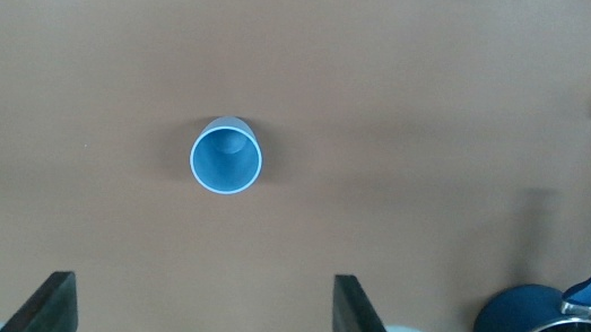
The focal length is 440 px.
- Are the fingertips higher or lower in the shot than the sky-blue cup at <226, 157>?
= lower
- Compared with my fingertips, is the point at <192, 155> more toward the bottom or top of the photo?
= top
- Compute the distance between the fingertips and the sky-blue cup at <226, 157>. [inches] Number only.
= 16.3
